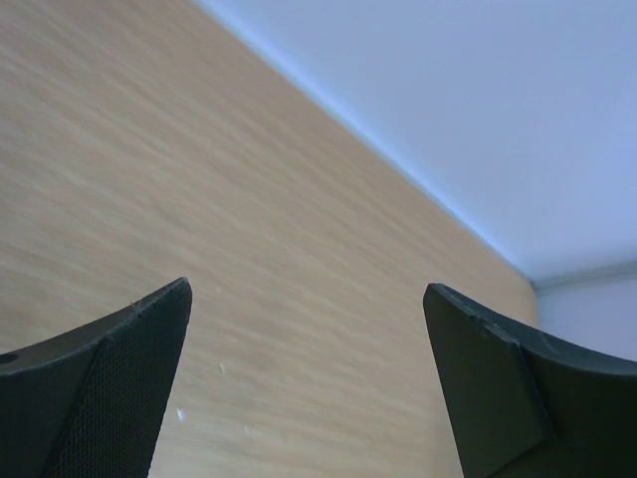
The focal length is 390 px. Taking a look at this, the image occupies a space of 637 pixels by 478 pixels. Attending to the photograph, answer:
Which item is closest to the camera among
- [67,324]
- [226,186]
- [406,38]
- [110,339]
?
[110,339]

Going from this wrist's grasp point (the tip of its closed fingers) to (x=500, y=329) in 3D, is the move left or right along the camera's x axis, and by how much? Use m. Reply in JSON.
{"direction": "right", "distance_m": 0.048}

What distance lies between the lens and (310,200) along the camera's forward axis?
1.617ft

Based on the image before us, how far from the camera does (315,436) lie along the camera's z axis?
40.2cm

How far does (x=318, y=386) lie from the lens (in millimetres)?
421

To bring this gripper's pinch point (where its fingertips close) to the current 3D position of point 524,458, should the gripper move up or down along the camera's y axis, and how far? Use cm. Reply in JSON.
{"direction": "down", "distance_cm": 2.8}

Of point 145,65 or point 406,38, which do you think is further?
point 406,38

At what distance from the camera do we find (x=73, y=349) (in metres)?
0.081

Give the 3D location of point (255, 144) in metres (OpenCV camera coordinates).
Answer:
(-0.075, -0.113, 0.458)

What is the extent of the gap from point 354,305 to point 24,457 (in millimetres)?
442

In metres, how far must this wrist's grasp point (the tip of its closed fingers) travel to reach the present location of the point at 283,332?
0.276

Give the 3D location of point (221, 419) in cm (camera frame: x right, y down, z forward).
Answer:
(-8.6, 15.7, 34.2)

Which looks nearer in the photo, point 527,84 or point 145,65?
point 145,65

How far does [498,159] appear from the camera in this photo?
2.102 ft

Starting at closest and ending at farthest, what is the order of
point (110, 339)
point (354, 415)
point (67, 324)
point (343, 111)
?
point (110, 339) → point (67, 324) → point (354, 415) → point (343, 111)

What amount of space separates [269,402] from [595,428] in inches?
13.90

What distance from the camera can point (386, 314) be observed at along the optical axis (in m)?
0.532

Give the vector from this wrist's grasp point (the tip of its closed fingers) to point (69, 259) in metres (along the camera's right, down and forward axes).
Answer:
(-0.189, -0.004, 0.149)

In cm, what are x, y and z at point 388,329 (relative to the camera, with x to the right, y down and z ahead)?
(9.3, 11.8, 52.6)

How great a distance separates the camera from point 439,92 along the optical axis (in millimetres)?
545

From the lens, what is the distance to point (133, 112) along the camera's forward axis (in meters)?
0.366

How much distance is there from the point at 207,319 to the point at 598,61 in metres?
0.543

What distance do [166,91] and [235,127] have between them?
0.264ft

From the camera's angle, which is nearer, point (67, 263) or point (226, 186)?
point (67, 263)

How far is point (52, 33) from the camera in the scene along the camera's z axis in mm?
335

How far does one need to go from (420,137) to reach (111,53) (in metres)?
0.441

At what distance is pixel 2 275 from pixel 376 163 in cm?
49.0
